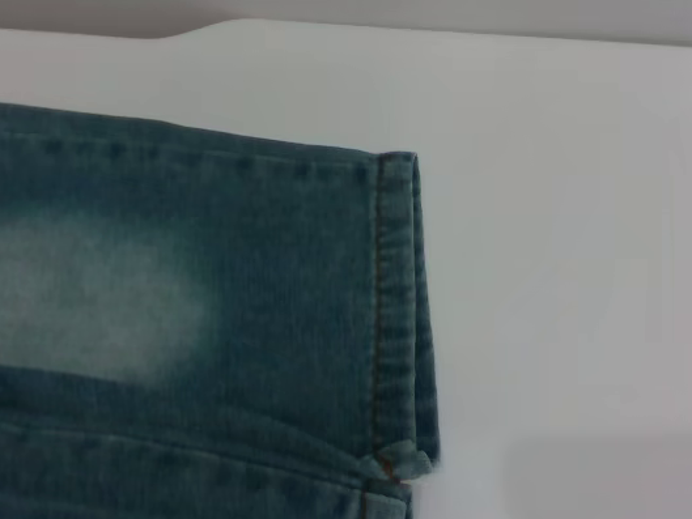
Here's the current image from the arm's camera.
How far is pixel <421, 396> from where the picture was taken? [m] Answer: 0.296 meters
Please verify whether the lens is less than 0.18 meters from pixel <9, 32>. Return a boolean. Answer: false
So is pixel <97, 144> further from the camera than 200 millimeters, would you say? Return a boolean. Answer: true
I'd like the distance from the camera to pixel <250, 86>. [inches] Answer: 15.6 inches
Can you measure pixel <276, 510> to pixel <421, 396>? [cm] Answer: 7.1 centimeters
